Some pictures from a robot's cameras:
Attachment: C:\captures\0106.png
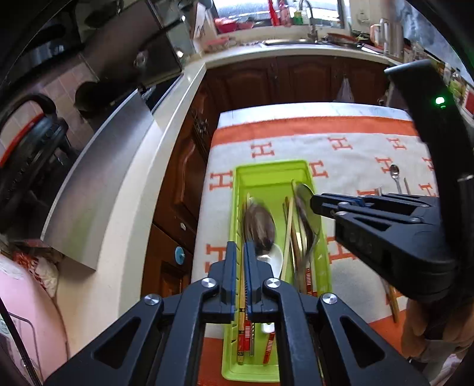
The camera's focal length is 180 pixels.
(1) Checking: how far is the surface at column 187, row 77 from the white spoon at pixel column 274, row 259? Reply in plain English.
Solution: Around 67.8 cm.
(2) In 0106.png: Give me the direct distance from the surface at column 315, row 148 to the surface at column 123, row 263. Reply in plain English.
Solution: Just about 38.4 cm.
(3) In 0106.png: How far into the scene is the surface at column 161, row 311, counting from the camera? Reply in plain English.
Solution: 6.2 cm.
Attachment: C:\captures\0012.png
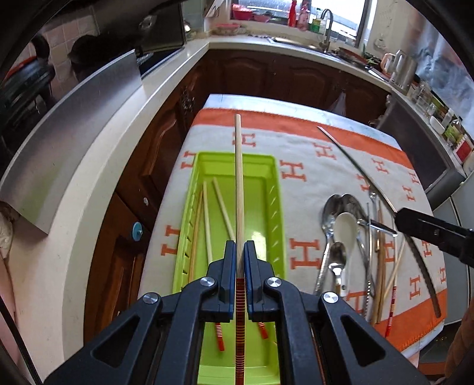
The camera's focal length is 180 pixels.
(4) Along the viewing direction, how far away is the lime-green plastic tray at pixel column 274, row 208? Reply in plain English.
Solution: It's roughly 23.7 cm from the lens.
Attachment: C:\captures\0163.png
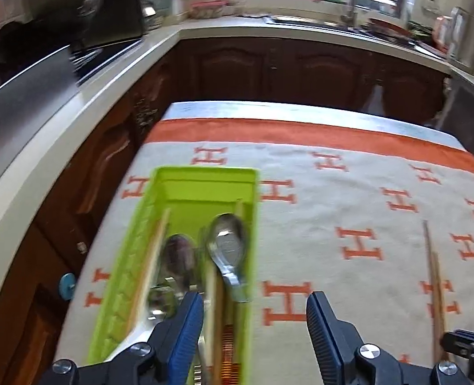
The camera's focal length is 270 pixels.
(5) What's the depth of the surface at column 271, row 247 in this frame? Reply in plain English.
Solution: Roughly 27.5 cm from the viewpoint.
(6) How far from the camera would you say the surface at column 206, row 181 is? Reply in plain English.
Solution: Around 30.7 cm.
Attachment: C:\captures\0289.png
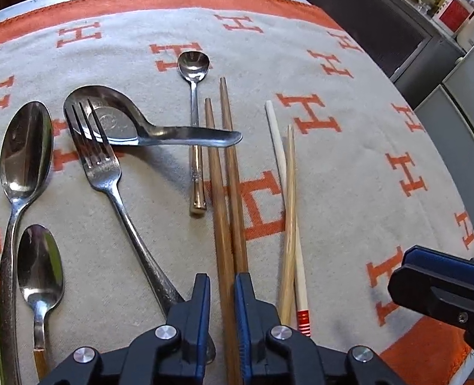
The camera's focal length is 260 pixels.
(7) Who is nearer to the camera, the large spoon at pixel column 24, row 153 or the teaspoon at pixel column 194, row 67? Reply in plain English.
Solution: Should be the large spoon.
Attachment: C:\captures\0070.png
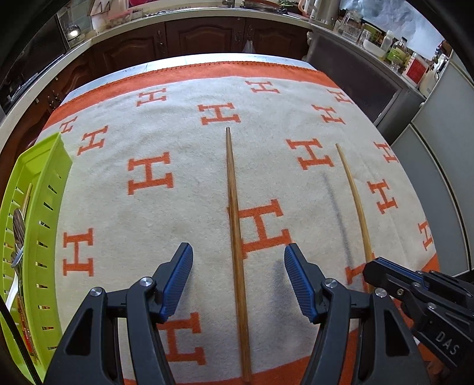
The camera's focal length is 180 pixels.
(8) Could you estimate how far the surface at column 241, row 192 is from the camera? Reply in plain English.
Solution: About 16.0 cm.
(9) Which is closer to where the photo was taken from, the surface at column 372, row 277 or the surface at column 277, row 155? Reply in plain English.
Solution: Should be the surface at column 372, row 277.
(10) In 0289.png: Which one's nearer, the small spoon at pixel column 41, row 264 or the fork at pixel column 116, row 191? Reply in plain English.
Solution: The small spoon, by the look of it.
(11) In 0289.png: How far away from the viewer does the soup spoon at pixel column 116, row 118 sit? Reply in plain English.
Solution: It's 14.9 cm away.
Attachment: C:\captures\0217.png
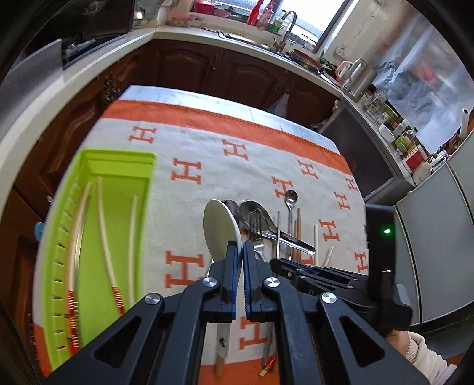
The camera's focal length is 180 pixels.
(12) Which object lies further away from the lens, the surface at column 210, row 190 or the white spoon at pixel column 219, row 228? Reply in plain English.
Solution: Farther: the surface at column 210, row 190
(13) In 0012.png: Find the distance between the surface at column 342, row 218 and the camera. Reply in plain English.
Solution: 24.1 cm from the camera.
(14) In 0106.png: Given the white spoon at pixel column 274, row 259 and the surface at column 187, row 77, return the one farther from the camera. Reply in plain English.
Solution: The surface at column 187, row 77 is deeper.
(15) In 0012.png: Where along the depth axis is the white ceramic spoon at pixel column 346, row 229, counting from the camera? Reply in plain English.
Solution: The depth is 23.7 cm.
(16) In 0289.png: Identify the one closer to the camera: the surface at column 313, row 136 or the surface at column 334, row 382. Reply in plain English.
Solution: The surface at column 334, row 382.
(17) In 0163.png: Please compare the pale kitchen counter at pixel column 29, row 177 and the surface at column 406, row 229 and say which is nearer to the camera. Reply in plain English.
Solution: The pale kitchen counter at pixel column 29, row 177, by the look of it.
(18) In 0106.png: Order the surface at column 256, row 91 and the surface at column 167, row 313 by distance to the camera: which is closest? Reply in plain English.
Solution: Should be the surface at column 167, row 313.
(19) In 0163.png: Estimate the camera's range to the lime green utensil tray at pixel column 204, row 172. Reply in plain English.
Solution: Its depth is about 30.0 cm.
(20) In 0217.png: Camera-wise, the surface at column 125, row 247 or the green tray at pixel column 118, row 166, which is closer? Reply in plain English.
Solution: Looks like the surface at column 125, row 247.
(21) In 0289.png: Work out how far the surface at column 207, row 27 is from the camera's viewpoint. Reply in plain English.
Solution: Roughly 24.0 cm from the viewpoint.
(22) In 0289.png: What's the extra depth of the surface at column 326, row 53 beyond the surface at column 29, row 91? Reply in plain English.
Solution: It's 13.0 cm farther away.
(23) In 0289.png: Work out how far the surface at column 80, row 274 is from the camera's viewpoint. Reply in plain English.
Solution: 11.2 cm from the camera.
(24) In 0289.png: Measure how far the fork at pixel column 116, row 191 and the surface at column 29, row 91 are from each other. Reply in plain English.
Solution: About 13.1 cm apart.
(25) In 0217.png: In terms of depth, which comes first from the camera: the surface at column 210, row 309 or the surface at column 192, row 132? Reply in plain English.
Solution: The surface at column 210, row 309, by the look of it.
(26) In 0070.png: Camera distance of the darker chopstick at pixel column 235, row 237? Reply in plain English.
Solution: Roughly 14.1 cm from the viewpoint.
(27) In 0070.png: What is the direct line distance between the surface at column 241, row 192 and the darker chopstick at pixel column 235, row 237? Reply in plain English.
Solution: About 4.1 cm, straight-line.
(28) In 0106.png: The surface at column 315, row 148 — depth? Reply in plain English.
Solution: Roughly 33.9 cm.
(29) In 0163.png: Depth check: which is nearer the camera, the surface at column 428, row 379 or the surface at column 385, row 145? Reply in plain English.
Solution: The surface at column 428, row 379, it seems.
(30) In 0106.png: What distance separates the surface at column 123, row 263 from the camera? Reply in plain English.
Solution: Roughly 17.4 cm.
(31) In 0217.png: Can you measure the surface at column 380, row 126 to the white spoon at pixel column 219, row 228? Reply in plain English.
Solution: Looks like 100.9 cm.
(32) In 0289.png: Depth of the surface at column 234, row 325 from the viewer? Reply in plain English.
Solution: About 11.9 cm from the camera.
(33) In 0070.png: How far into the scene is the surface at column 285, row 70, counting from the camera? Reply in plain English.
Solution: It's roughly 30.3 cm from the lens.
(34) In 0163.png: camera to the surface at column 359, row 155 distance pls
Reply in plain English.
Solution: The surface at column 359, row 155 sits about 40.2 cm away.
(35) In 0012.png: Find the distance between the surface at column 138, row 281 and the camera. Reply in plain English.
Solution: The camera is 29.7 cm from the surface at column 138, row 281.
